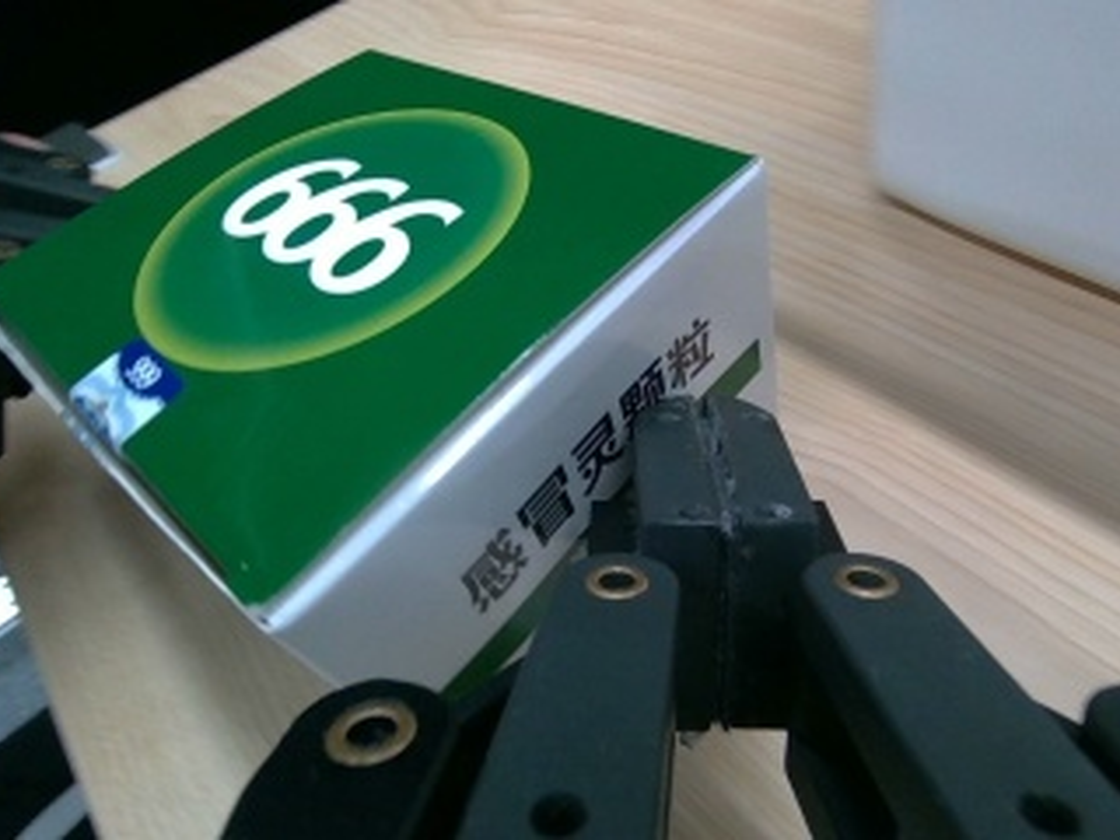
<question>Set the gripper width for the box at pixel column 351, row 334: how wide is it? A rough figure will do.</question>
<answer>9 cm</answer>
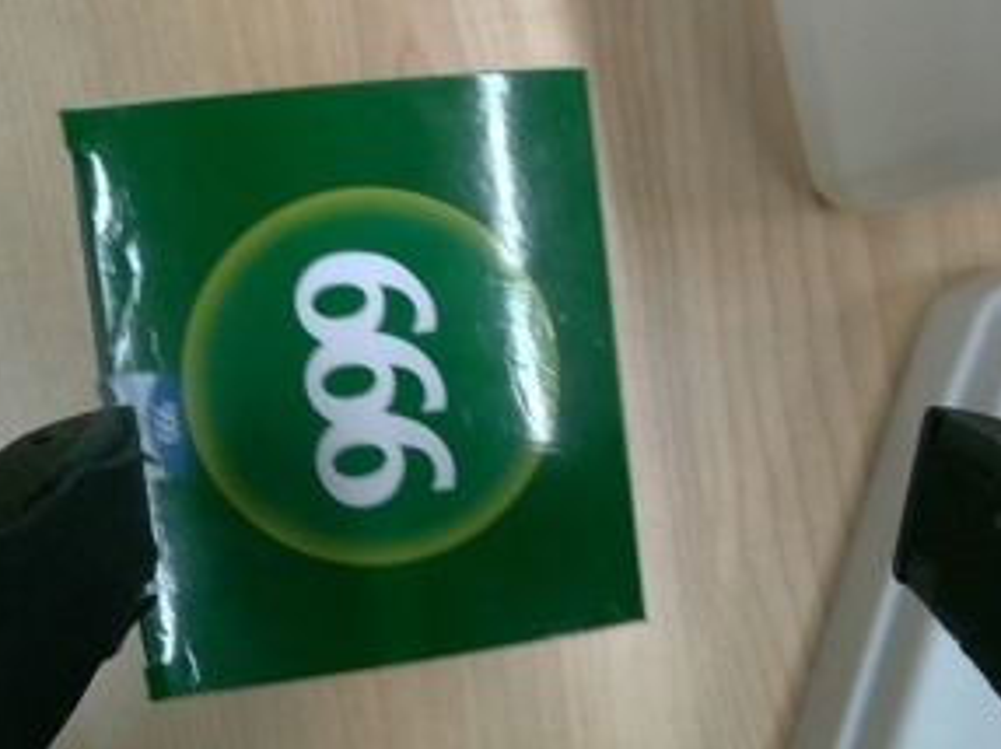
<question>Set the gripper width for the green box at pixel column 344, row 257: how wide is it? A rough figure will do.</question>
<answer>7 cm</answer>
